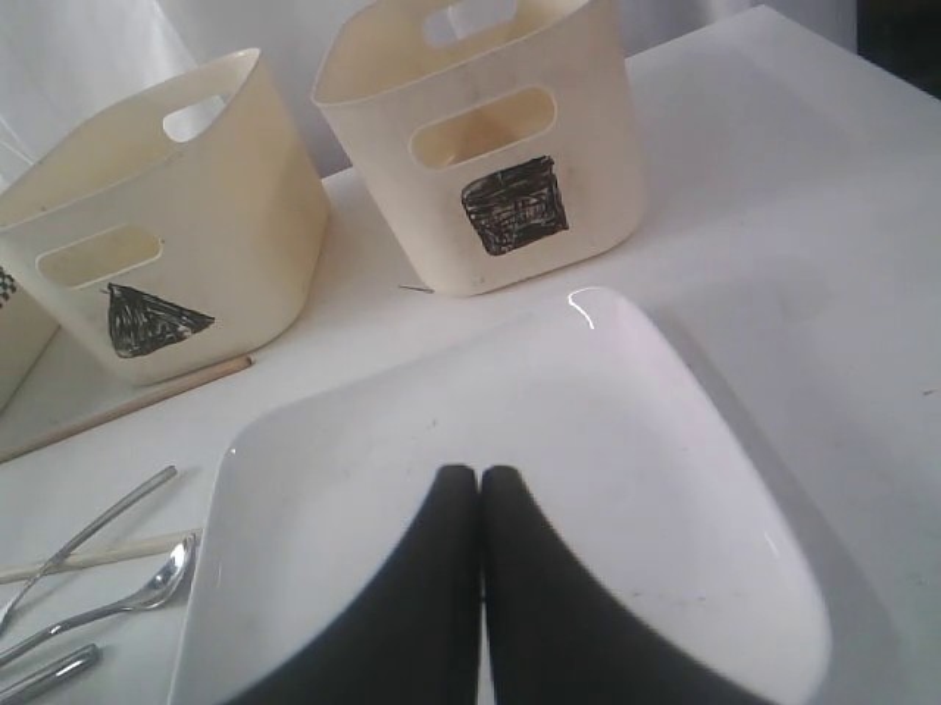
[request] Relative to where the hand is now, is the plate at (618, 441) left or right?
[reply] Right.
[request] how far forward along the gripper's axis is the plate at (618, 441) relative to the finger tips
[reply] 19.2cm.
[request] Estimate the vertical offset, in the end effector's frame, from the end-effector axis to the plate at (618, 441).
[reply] 9.4cm down.
